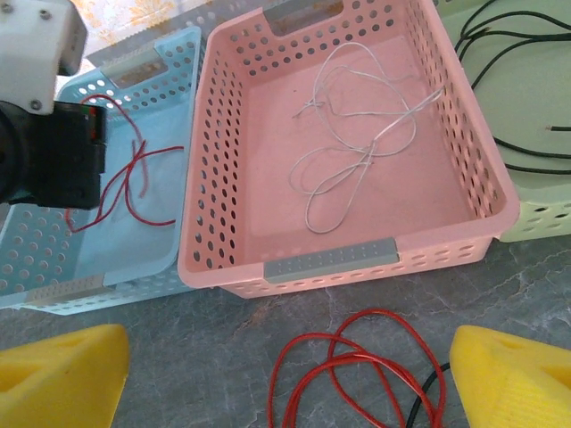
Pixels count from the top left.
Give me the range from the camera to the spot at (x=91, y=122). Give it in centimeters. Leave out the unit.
21.4
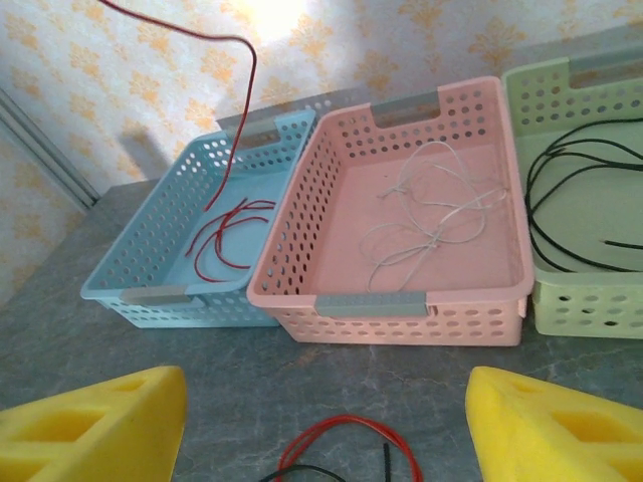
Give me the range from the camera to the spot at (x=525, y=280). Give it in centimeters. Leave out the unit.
23.8
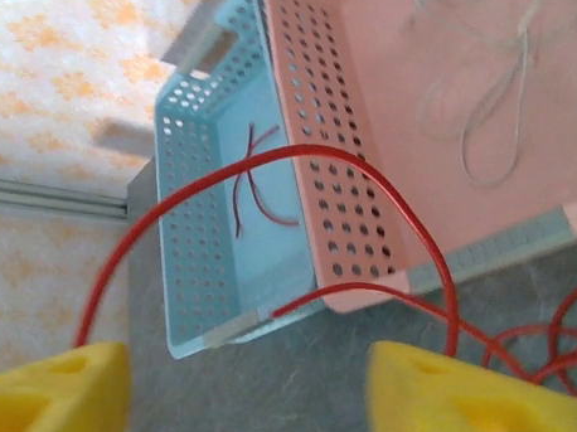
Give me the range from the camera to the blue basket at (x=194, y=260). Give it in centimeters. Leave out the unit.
50.0
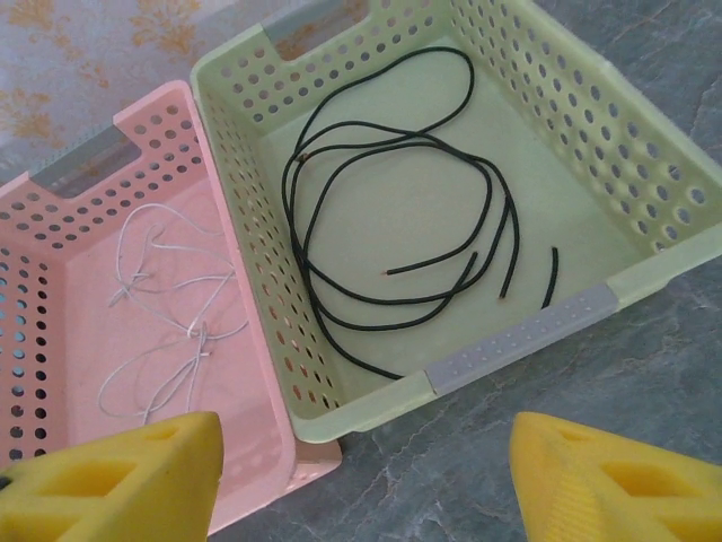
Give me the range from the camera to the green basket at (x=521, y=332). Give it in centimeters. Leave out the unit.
17.3
